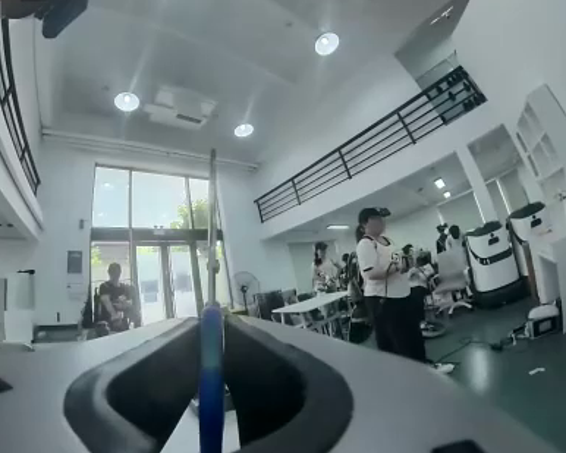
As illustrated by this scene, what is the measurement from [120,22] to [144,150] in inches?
120.40

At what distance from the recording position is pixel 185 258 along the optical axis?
5.309 m

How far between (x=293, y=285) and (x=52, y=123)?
8.234 metres

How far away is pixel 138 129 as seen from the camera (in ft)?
15.439

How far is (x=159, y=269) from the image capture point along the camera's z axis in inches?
185.68

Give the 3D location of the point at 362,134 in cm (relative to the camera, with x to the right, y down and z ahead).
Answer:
(187.9, -201.8, 487.3)

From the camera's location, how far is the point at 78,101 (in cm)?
328.5

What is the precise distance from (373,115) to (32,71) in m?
6.952

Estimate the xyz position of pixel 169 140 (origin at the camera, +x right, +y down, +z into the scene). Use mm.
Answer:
(-3136, -2490, 5393)

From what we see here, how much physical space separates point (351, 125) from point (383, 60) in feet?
5.705

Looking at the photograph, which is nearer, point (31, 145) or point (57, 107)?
point (31, 145)

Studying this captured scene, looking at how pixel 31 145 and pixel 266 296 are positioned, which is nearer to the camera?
pixel 31 145

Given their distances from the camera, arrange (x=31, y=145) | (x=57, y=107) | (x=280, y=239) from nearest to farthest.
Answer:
1. (x=31, y=145)
2. (x=57, y=107)
3. (x=280, y=239)

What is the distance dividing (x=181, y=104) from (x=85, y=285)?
14.923ft

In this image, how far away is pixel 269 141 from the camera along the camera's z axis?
6.960 m

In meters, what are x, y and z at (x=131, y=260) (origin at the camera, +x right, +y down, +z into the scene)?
(-3.385, 0.854, 4.224)

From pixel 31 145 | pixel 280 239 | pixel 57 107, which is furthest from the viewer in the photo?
pixel 280 239

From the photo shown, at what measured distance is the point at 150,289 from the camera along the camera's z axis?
4.417 metres

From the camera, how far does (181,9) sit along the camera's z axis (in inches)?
107.88

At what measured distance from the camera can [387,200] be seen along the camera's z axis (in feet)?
18.175

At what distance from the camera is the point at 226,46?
3.883 meters

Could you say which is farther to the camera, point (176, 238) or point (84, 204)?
point (176, 238)

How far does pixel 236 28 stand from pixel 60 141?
189.99 inches
